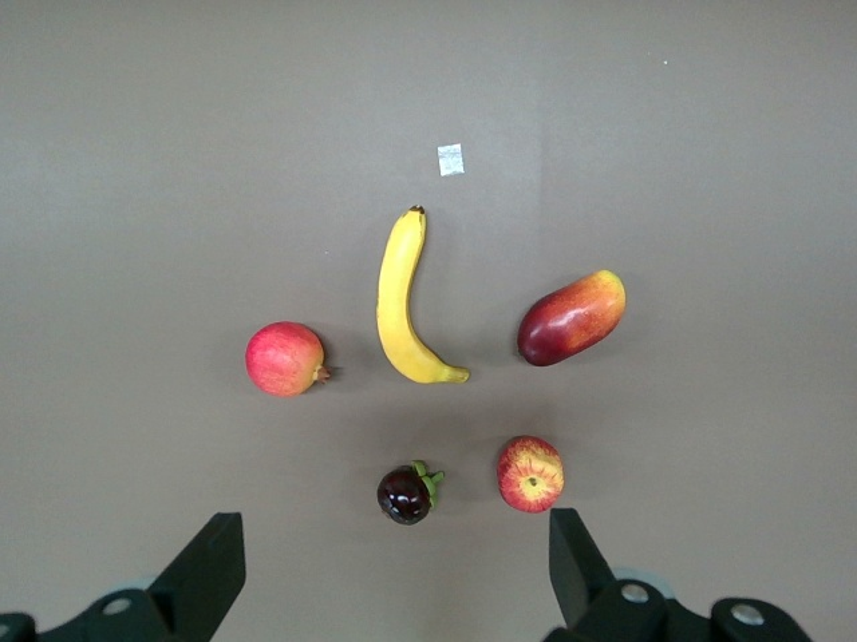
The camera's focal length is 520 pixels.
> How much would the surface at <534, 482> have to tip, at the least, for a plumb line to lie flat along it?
80°.
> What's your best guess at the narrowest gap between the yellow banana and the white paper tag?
42 millimetres.
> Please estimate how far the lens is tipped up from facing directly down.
11°.
